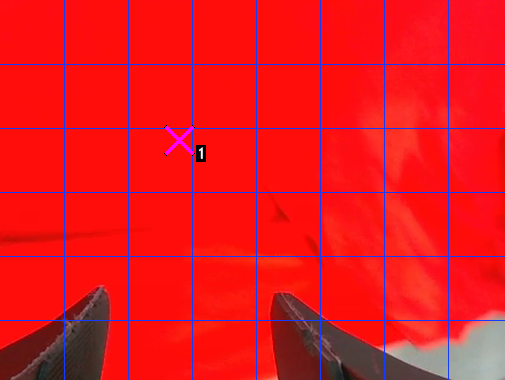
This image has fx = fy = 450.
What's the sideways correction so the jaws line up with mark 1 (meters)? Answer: Left by 0.008 m
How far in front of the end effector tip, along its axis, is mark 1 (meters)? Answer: 0.107 m
